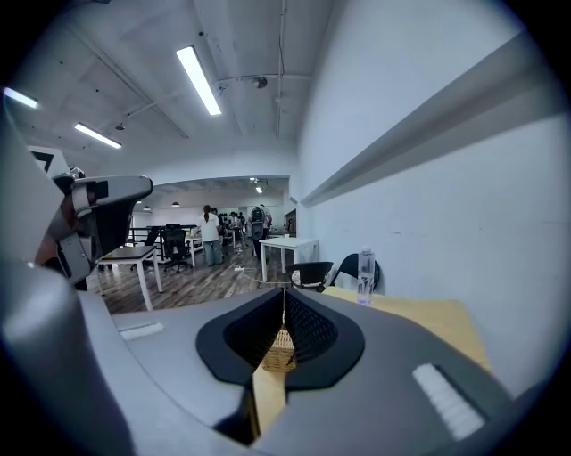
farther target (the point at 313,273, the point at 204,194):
The point at 204,194.
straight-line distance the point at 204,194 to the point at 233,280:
362 centimetres.
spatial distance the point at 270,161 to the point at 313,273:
260 centimetres.
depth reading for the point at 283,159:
292 centimetres.
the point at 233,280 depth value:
222 centimetres.
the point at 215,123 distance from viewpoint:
248 centimetres.
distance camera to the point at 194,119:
218 centimetres.
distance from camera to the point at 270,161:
291 centimetres.
